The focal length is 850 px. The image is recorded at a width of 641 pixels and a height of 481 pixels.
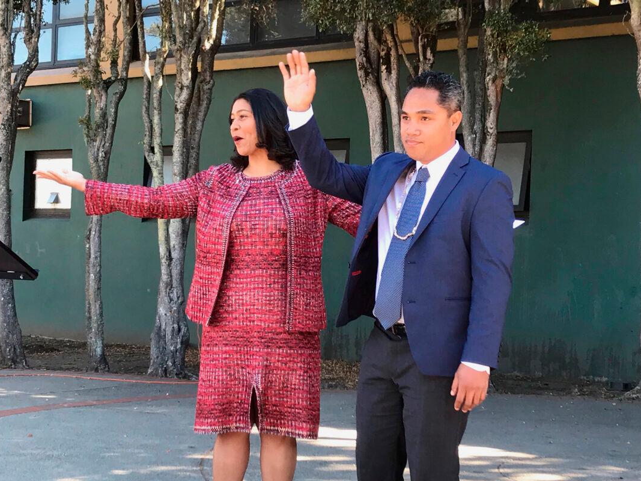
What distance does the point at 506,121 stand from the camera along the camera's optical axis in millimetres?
10348

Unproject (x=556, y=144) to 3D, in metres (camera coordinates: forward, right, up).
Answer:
(10.09, 2.81, 1.14)

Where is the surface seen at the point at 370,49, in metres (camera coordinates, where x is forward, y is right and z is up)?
(9.40, 0.56, 2.11)

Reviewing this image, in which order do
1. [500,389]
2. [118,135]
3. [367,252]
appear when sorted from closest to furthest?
[367,252], [500,389], [118,135]

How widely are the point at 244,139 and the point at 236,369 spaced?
104 cm

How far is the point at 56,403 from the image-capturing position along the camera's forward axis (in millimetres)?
7658

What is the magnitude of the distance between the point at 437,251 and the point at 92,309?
26.2 ft

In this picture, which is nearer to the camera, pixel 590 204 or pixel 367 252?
pixel 367 252

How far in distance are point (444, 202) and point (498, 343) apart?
21.4 inches

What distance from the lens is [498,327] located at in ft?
9.65

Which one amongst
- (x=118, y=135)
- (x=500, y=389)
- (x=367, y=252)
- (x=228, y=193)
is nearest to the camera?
(x=367, y=252)

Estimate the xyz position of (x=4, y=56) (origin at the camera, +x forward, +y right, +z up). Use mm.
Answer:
(10276, -3803, 2209)

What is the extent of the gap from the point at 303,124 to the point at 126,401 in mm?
5205

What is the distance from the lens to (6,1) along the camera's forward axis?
33.2ft

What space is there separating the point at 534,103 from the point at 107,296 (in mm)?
7016

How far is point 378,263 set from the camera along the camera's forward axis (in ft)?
10.9

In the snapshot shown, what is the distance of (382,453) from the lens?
3.21 metres

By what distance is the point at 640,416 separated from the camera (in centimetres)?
742

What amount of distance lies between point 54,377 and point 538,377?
5583 millimetres

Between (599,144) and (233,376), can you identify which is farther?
(599,144)

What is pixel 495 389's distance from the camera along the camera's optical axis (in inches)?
354

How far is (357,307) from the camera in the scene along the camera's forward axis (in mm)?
3358
